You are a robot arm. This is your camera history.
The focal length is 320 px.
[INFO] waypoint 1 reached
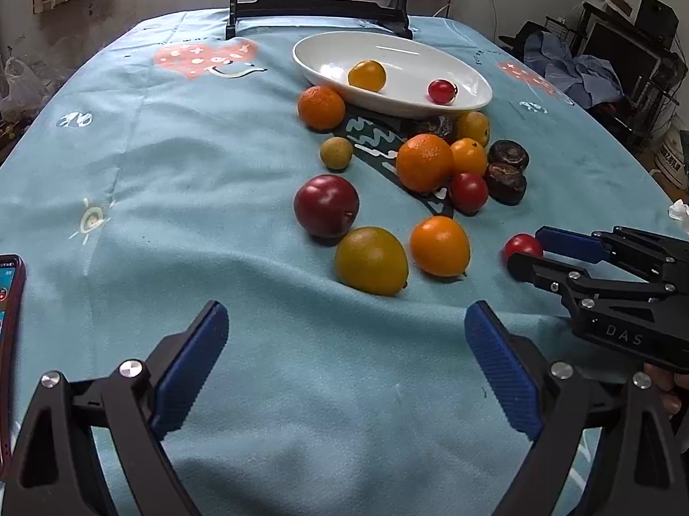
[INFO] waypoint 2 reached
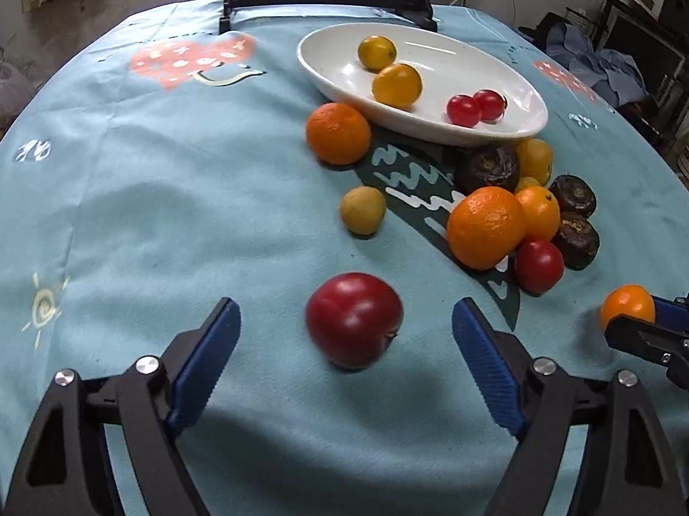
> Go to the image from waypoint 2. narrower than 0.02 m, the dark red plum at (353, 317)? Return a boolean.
false
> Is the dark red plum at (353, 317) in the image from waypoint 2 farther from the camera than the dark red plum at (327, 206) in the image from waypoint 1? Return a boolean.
false
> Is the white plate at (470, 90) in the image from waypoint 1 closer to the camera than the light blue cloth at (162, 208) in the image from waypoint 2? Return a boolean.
false
